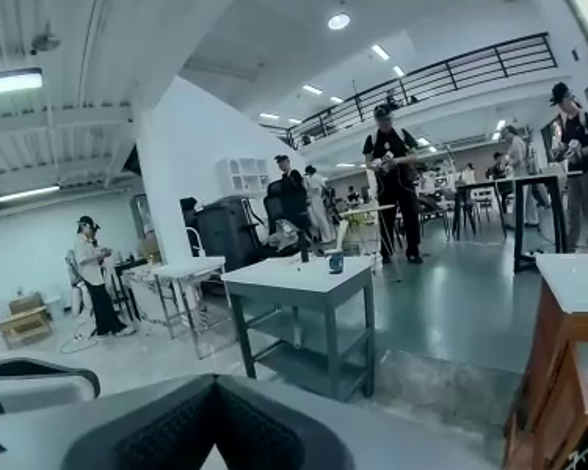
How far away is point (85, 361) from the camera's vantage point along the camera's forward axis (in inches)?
63.20

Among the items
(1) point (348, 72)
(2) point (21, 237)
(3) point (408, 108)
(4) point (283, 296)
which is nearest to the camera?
(4) point (283, 296)

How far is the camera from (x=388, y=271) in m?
2.443

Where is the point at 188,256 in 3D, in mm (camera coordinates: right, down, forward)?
(-1155, 224, 2444)

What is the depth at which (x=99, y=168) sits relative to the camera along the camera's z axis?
10.780 ft

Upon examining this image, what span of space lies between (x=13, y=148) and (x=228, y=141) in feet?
11.161

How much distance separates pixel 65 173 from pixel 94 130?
3.981ft

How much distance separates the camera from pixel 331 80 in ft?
24.116

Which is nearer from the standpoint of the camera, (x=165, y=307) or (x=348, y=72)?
(x=165, y=307)

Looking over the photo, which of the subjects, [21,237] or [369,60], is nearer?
[21,237]

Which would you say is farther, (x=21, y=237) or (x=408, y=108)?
(x=408, y=108)

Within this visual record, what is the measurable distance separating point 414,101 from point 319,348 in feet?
22.791

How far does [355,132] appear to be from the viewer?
640.6 cm

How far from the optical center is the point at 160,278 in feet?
6.562

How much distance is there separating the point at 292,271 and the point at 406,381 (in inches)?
32.76

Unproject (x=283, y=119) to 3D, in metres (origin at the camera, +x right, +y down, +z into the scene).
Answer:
(-0.262, -4.408, 8.884)

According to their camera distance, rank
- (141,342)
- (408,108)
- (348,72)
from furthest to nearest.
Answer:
1. (348,72)
2. (408,108)
3. (141,342)

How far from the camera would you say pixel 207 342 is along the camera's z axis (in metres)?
1.998

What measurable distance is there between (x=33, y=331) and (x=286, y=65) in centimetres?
918.3

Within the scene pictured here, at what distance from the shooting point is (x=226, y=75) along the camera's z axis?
6.685m

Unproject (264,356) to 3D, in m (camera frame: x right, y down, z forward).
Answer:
(-0.163, 0.788, 1.422)

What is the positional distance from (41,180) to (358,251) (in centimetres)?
510.6

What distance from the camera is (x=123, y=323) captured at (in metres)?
2.464
